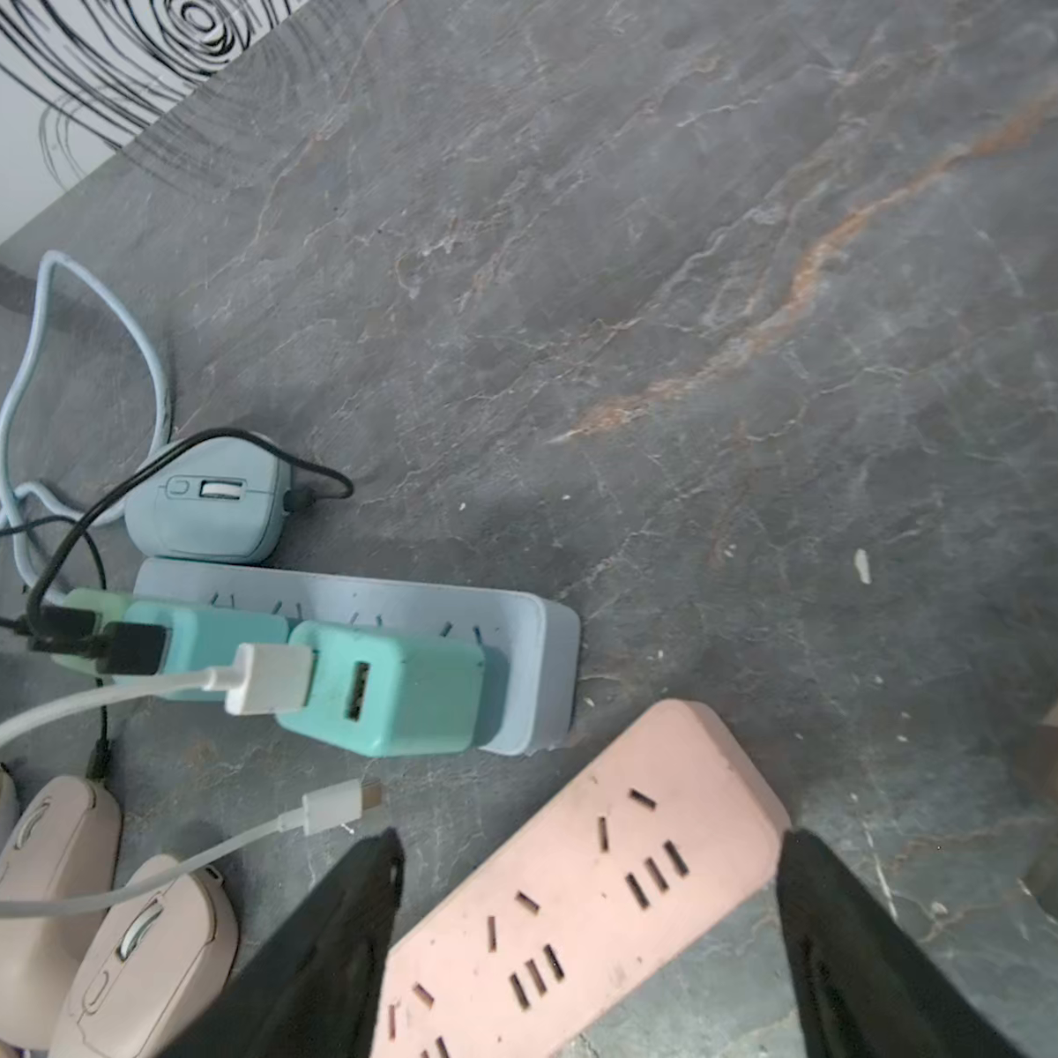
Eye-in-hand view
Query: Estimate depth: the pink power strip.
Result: About 14.5 cm
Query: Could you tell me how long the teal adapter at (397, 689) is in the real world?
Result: About 4.2 cm
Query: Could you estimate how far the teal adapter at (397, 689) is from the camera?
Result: About 13.5 cm
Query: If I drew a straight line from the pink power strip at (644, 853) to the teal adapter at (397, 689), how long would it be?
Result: About 7.1 cm
